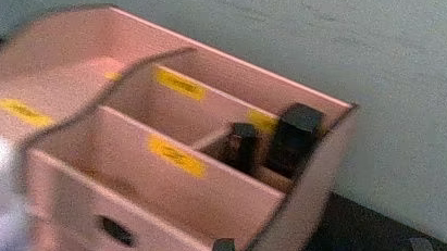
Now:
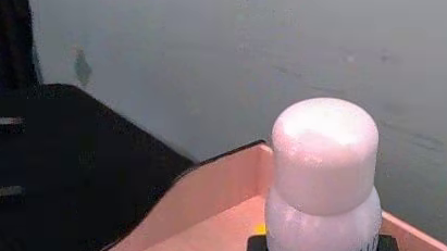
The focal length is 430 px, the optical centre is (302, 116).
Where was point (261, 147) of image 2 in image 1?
[112, 9]
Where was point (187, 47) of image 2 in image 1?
out of view
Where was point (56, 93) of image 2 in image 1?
out of view
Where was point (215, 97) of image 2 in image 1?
out of view
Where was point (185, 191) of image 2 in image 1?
[41, 33]
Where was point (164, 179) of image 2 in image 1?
out of view
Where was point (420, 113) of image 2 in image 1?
out of view
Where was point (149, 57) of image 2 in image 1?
out of view
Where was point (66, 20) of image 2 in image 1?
out of view
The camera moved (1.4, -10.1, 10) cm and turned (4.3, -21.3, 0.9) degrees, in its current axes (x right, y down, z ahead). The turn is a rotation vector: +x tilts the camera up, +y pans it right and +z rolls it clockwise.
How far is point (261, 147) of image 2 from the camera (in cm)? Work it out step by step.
In image 1: (112, 9)
Lens distortion: small
Corrected for the turn = (112, 9) rotated by (-4.3, 21.3, -0.9) degrees = (283, 52)
Parallax in y = 52 - 147 = -95 px
Pixels from centre = 52 - 116 = -64 px
Depth = (focal length * move down - pixels from centre * move ahead) / parallax = (430 * (-10.1) - (-64) * 10) / (-95) = (-4343 - (-640)) / (-95) = -3703 / (-95) = 39.0 cm
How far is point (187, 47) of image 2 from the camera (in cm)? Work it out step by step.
In image 1: out of view, so can't triangulate
Estimated depth ≈ 55.3 cm
